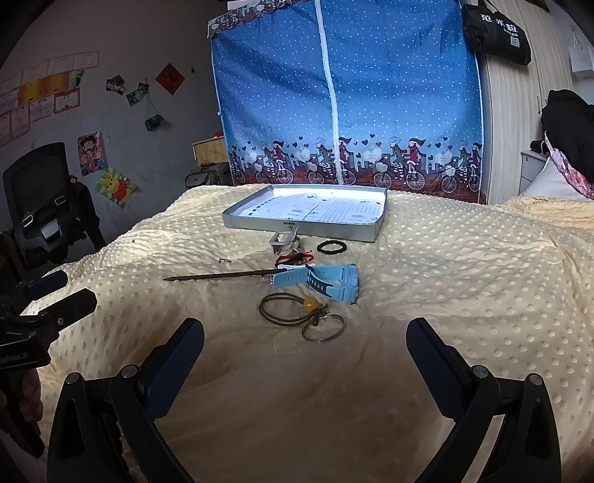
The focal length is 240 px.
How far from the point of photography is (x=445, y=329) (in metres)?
0.197

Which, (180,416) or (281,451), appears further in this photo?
(180,416)

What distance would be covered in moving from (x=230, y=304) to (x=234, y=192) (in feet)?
1.857

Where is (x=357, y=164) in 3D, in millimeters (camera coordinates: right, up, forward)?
(308, 397, 1155)

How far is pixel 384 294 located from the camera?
0.274 meters

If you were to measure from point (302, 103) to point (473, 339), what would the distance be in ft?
4.218

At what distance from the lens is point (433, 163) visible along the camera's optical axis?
993 mm

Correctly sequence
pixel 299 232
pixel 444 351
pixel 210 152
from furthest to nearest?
pixel 210 152 → pixel 299 232 → pixel 444 351

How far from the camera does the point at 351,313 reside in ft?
0.809

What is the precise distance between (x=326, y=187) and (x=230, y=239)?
0.322 m

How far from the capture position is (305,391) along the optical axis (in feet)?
0.535

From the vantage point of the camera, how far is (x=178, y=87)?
2.158 m

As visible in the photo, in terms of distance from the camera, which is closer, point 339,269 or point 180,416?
point 180,416

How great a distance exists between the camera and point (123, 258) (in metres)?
0.445

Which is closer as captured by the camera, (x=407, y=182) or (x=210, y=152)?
(x=407, y=182)

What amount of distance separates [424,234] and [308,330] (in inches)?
11.80

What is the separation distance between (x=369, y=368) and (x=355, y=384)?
0.020 metres

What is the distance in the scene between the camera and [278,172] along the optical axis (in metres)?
1.391

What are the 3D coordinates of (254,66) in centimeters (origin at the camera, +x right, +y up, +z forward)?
(-26.4, 105.3, 113.3)

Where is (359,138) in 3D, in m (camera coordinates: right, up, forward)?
(0.309, 0.518, 1.084)

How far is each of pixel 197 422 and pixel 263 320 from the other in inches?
5.00

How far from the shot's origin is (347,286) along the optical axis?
0.273 metres

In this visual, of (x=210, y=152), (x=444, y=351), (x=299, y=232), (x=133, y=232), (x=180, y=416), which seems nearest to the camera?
(x=444, y=351)
